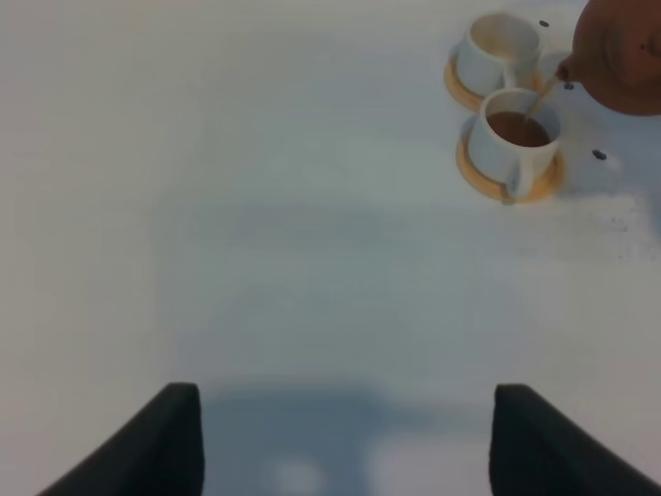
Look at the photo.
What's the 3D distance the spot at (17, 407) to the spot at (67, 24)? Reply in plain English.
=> Approximately 29.9 centimeters.
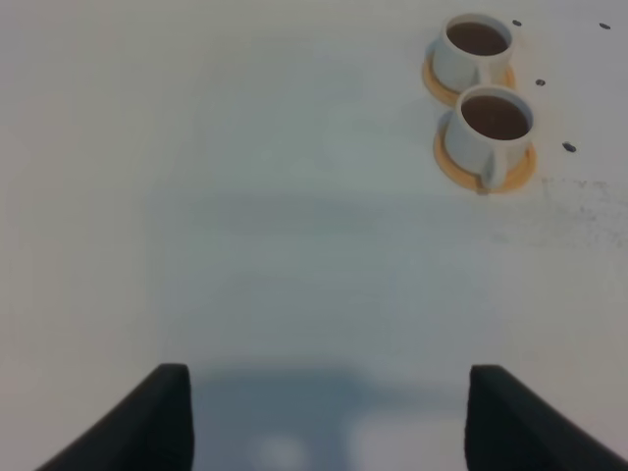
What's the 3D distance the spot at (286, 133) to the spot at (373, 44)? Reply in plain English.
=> Approximately 12.0 centimeters.
